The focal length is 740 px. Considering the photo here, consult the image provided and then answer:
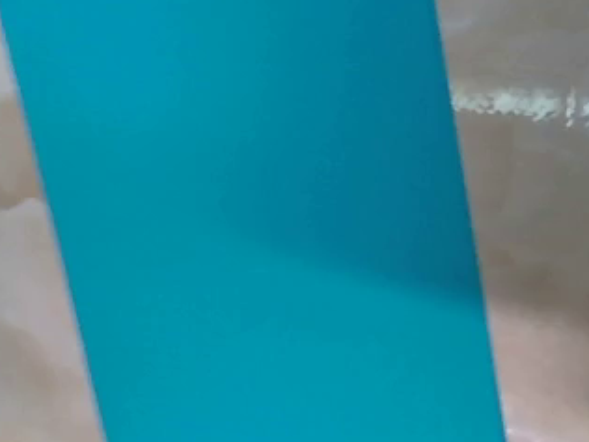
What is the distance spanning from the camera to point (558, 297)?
106mm

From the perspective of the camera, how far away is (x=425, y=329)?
119 mm

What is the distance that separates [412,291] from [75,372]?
92 mm

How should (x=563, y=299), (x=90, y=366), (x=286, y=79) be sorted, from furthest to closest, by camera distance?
(x=90, y=366), (x=286, y=79), (x=563, y=299)

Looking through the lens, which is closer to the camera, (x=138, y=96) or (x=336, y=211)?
(x=336, y=211)

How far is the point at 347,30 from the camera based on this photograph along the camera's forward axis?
0.118 meters

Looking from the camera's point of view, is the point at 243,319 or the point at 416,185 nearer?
the point at 416,185

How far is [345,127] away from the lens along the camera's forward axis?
0.121 metres

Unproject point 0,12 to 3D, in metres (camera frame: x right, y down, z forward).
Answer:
(-0.063, -0.044, 0.164)

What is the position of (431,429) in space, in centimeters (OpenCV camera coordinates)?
(2.3, 3.6, 12.1)

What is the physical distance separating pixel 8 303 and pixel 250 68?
9.5 cm

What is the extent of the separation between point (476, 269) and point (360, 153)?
0.087 feet

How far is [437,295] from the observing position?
116mm

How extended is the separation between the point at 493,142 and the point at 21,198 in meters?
0.112

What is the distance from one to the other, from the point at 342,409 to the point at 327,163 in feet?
0.146

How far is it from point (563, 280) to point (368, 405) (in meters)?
0.043

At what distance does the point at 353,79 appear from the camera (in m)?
0.118

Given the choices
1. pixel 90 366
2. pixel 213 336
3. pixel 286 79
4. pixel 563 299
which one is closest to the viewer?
pixel 563 299

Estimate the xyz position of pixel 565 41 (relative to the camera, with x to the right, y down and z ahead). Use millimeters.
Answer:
(37, -24, 99)

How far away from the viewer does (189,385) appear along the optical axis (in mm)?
152

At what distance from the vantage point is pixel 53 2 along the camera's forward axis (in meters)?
0.154

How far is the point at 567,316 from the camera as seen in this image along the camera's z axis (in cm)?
10.5

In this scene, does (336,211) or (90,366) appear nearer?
(336,211)
